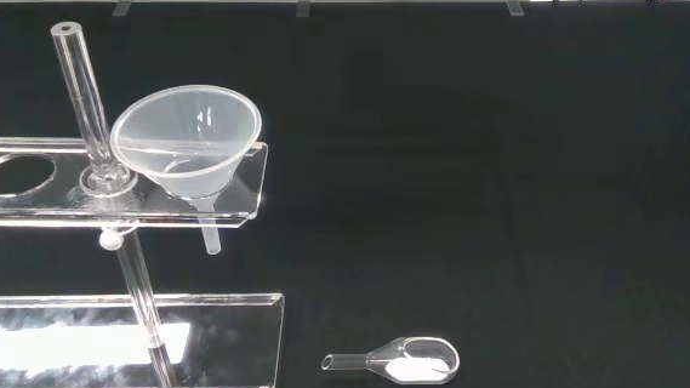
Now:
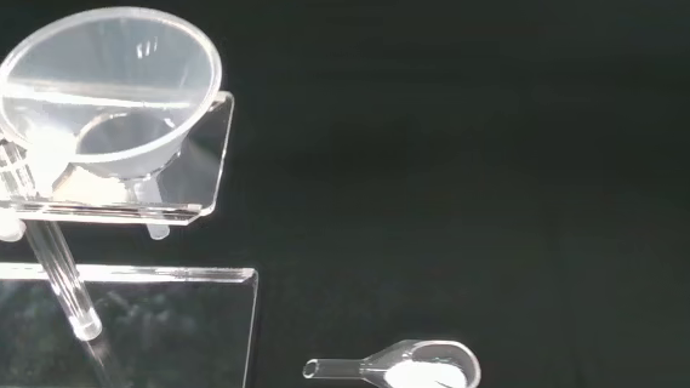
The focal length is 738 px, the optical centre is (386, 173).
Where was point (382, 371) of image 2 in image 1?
[383, 362]
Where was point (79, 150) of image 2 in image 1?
[163, 182]
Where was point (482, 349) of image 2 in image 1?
[463, 345]
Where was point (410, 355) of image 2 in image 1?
[403, 349]
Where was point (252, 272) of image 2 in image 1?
[280, 296]
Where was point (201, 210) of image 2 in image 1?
[249, 215]
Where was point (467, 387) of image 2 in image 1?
[449, 371]
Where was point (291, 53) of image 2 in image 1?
[307, 135]
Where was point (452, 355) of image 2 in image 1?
[438, 349]
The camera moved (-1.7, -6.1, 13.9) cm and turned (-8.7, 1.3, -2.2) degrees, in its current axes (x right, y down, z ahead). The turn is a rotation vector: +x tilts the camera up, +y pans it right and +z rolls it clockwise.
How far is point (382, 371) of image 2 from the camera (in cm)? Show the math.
In image 1: (383, 362)
Lens distortion: small
Corrected for the turn = (383, 362) rotated by (8.7, -1.3, 2.2) degrees = (362, 246)
Parallax in y = 246 - 371 = -125 px
Pixels from centre = 246 - 173 = 73 px
Depth = (focal length * move down - pixels from centre * move ahead) / parallax = (738 * (-6.1) - 73 * 13.9) / (-125) = (-4501.8 - 1014.7) / (-125) = -5516.5 / (-125) = 44.1 cm
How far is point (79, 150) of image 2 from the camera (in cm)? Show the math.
In image 1: (163, 182)
Lens distortion: small
Corrected for the turn = (163, 182) rotated by (8.7, -1.3, 2.2) degrees = (144, 60)
Parallax in y = 60 - 150 = -90 px
Pixels from centre = 60 - 173 = -113 px
Depth = (focal length * move down - pixels from centre * move ahead) / parallax = (738 * (-6.1) - (-113) * 13.9) / (-90) = (-4501.8 - (-1570.7)) / (-90) = -2931.1 / (-90) = 32.6 cm
